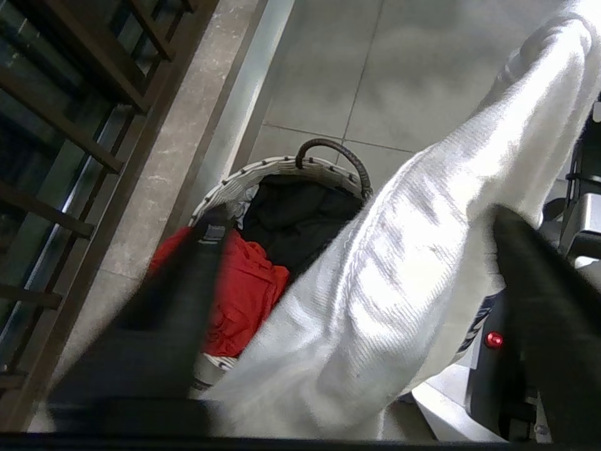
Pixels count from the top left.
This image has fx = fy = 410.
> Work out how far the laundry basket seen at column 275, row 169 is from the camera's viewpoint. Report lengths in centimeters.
around 73.4 centimetres
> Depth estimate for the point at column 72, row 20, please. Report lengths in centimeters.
around 62.5 centimetres
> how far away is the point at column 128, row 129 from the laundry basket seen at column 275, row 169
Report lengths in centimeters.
around 31.2 centimetres
